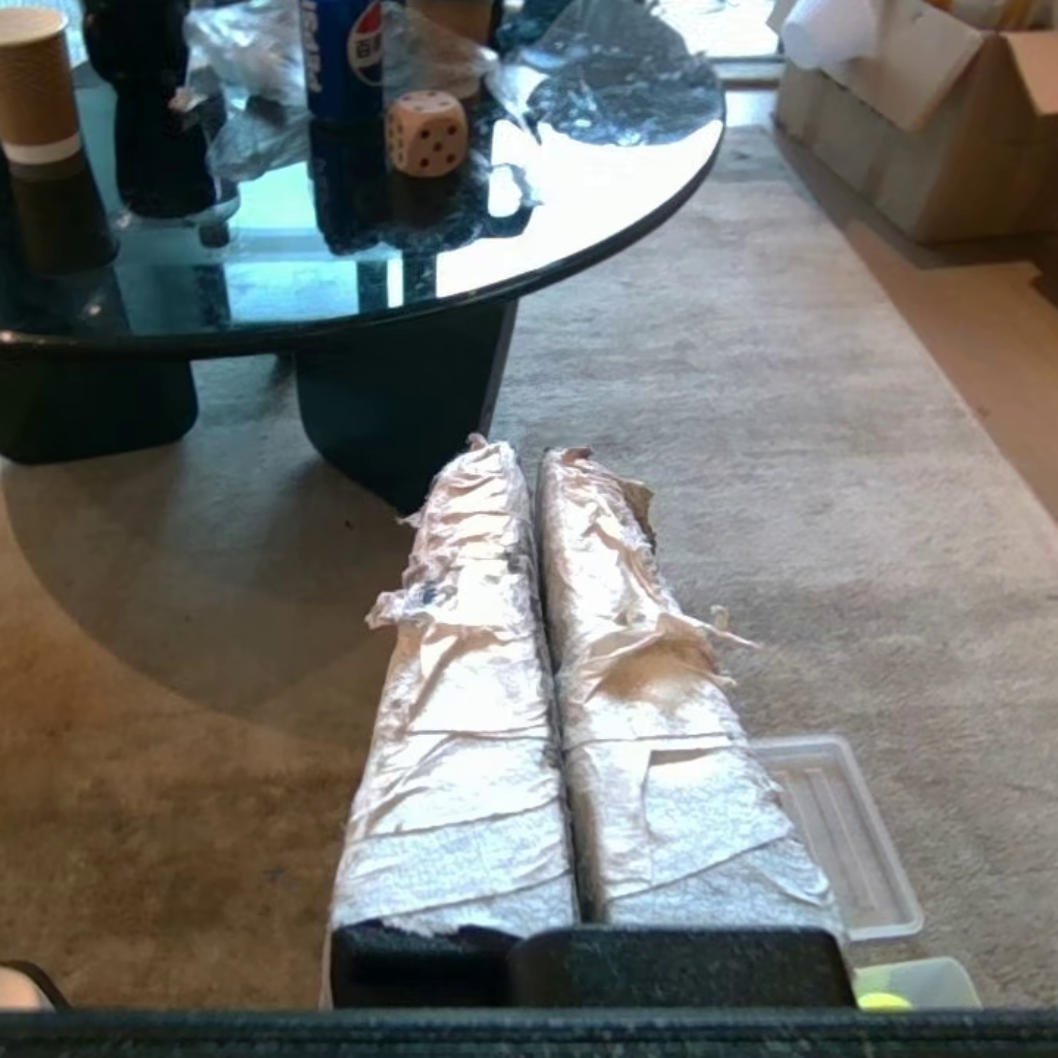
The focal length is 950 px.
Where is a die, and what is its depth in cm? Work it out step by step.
Location: (428, 134)
Endpoints: (385, 133), (468, 133)
Apparent size = 468 - 385 = 83 px
Physical size ≈ 6.3 cm
Depth = focal length * physical size / apparent size = 950 * 6.3 / 83 = 72.1 cm
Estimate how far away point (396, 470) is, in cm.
105.5
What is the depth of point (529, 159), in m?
0.757
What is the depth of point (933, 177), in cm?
147.7
